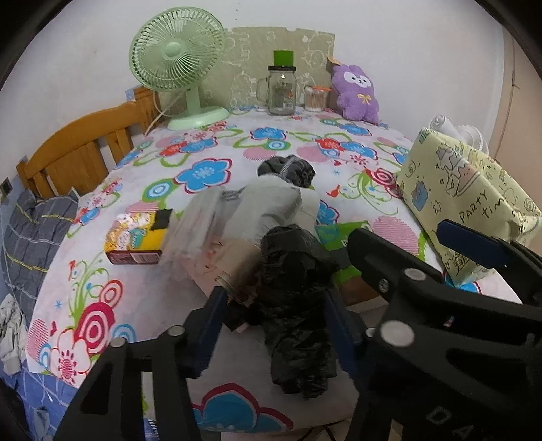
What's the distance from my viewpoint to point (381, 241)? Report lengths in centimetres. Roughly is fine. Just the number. 8
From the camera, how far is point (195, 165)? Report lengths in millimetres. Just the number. 287
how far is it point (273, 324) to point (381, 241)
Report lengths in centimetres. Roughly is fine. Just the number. 7
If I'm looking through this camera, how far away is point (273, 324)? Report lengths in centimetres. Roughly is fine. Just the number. 11
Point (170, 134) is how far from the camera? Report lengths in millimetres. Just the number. 412
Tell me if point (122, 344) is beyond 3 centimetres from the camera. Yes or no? yes
